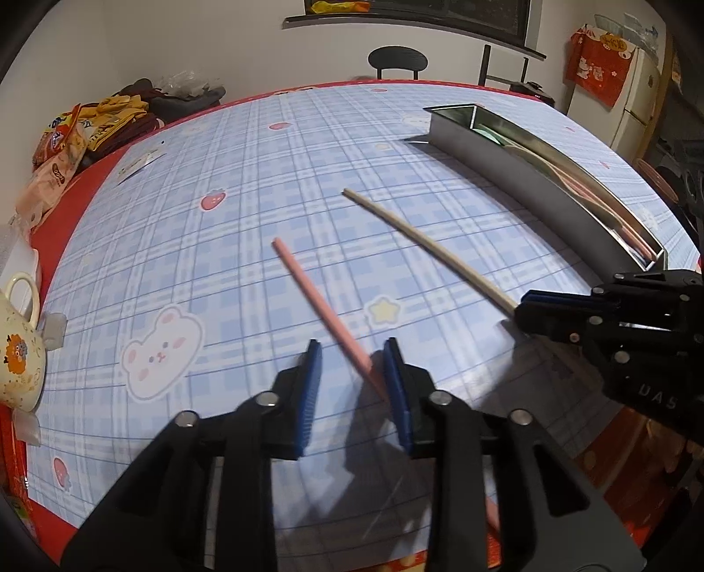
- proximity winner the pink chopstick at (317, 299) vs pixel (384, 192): the pink chopstick at (317, 299)
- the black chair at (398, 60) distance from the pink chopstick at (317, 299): 114.9cm
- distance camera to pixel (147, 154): 29.0cm
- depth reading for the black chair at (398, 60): 81.4cm
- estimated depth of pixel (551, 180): 15.9cm
